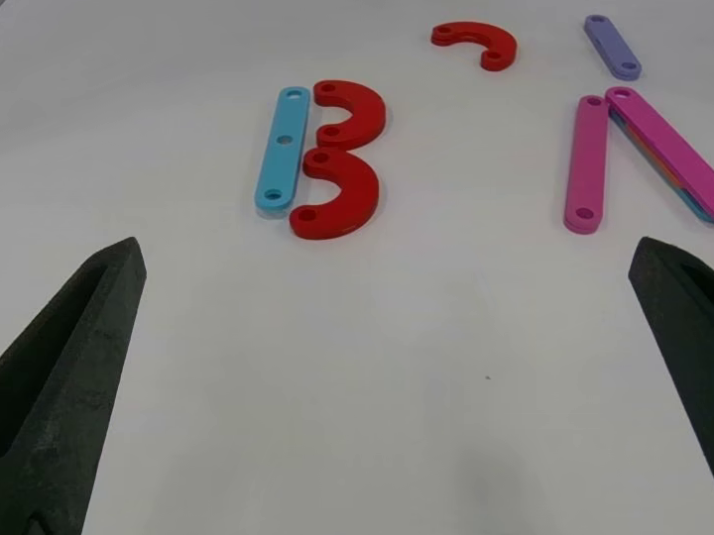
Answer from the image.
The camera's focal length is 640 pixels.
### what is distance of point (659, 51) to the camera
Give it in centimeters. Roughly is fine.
46 cm

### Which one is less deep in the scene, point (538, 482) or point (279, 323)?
point (538, 482)

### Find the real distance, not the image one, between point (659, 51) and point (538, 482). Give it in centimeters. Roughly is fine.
36 cm

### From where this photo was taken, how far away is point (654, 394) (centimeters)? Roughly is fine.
26 cm

